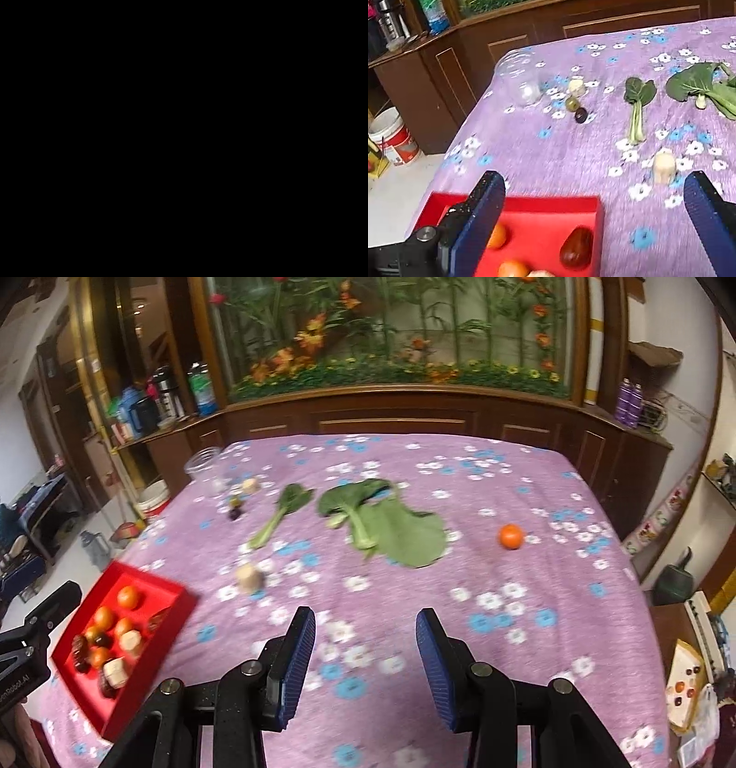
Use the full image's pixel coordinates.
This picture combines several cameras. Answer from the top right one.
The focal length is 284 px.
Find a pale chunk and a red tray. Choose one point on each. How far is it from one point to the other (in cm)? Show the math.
Pale chunk: at (664, 167), depth: about 30.4 cm
Red tray: at (550, 202), depth: about 30.0 cm
Difference across the image: about 13.3 cm
Depth difference = 30.4 - 30.0 = 0.4 cm
Straight-line distance = sqrt(difference across the image^2 + depth difference^2) = sqrt(13.3^2 + 0.4^2) = 13.3 cm
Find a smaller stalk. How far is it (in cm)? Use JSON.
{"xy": [638, 110], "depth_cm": 42.9}
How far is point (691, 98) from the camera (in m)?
0.436
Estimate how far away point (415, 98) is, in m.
1.402
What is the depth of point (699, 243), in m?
0.245
